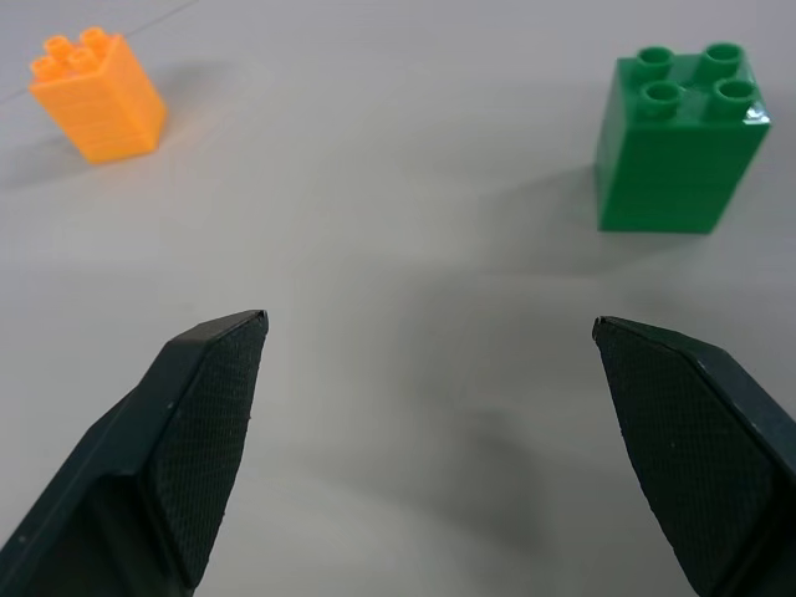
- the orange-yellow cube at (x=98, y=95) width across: 4.2 cm
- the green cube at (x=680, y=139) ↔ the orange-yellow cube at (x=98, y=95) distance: 20.7 cm
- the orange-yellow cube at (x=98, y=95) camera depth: 19.3 cm
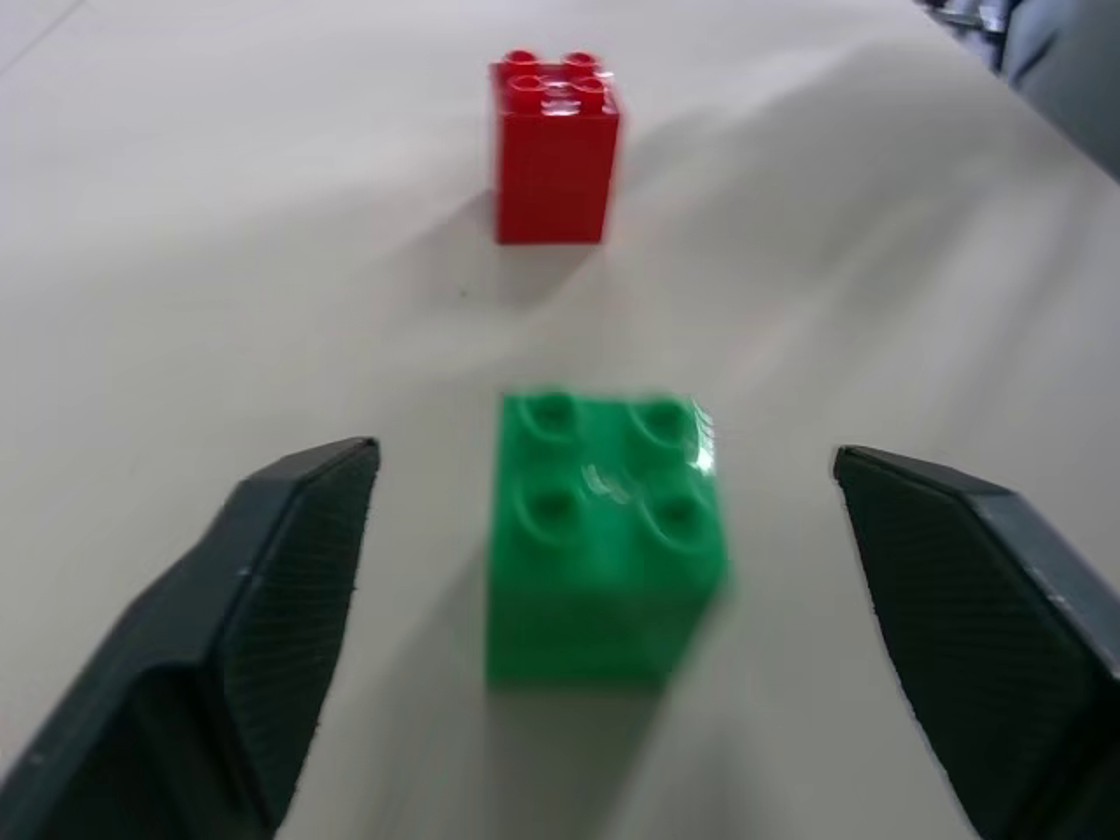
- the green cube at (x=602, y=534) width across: 3.1 cm
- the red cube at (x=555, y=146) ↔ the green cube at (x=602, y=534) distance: 12.2 cm
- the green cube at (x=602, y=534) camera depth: 9.2 cm
